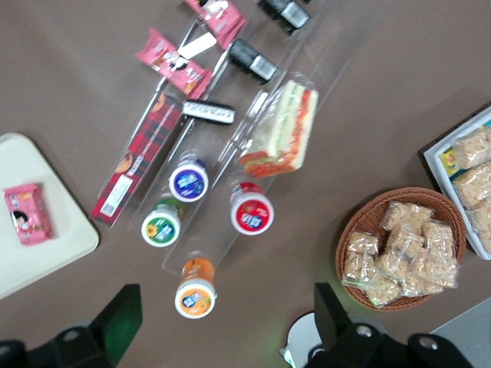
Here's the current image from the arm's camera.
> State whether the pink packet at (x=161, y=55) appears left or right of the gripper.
For the pink packet at (x=161, y=55), it's left.
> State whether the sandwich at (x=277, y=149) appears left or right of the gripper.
For the sandwich at (x=277, y=149), it's right.
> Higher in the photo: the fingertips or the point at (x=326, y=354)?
The fingertips are higher in the photo.
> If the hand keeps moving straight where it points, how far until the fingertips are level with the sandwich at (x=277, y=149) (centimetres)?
The sandwich at (x=277, y=149) is 20.0 centimetres ahead.
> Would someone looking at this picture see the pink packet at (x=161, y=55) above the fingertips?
Yes.
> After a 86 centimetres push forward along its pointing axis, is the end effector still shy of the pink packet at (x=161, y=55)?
no
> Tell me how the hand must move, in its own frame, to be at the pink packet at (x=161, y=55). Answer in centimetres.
It's 13.3 centimetres to the left, 21.9 centimetres up and 35.0 centimetres forward in the gripper's frame.
